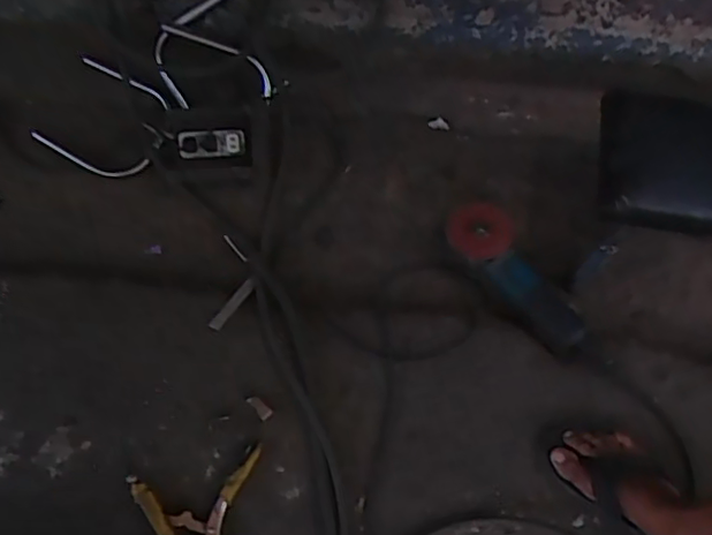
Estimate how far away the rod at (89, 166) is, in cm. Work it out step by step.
Endpoints: (30, 135), (149, 165)
True size ≈ 20.7 cm
Apparent size = sqrt((149 - 30)^2 + (165 - 135)^2) = 123 px
Focal length ≈ 690 px
Depth = focal length * true size / apparent size = 690 * 20.7 / 123 = 116.1 cm
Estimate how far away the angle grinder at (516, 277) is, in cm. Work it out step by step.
Endpoints: (457, 209), (583, 338)
True size ≈ 29.2 cm
Apparent size = sqrt((583 - 457)^2 + (338 - 209)^2) = 180 px
Depth = focal length * true size / apparent size = 690 * 29.2 / 180 = 111.9 cm
